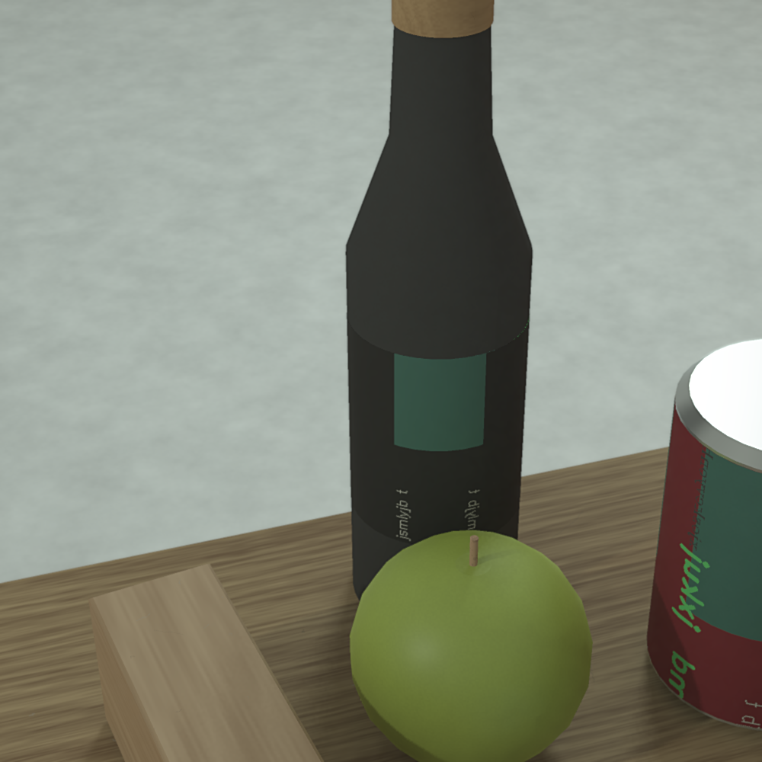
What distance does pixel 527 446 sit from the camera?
6.098 feet

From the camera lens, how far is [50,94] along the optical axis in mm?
2764

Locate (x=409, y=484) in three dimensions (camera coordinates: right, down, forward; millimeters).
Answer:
(9, 34, 511)

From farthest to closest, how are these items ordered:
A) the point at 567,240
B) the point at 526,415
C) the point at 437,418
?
the point at 567,240 → the point at 526,415 → the point at 437,418

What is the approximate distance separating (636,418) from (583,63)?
1.155 metres

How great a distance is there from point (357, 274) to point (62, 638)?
174 mm

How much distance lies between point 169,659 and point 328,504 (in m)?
1.309

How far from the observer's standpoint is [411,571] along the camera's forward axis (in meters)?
0.472

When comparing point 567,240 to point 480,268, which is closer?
point 480,268

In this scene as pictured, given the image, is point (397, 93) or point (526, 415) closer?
point (397, 93)

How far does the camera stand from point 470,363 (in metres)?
0.485

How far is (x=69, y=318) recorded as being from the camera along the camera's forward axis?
6.937 feet

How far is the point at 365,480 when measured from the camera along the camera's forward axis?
20.61 inches

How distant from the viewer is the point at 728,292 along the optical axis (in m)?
2.160

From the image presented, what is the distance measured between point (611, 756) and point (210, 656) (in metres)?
0.136

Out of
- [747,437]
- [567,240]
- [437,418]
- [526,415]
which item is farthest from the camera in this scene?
[567,240]

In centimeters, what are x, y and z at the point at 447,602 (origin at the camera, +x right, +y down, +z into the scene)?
(2.0, 6.6, 45.8)

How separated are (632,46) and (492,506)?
254.6 cm

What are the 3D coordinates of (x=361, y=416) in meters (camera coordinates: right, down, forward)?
(-0.006, 0.012, 0.511)

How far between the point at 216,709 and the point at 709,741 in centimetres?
16.7

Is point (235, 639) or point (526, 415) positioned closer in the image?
point (235, 639)

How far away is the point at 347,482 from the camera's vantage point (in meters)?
1.801

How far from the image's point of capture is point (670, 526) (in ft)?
1.612
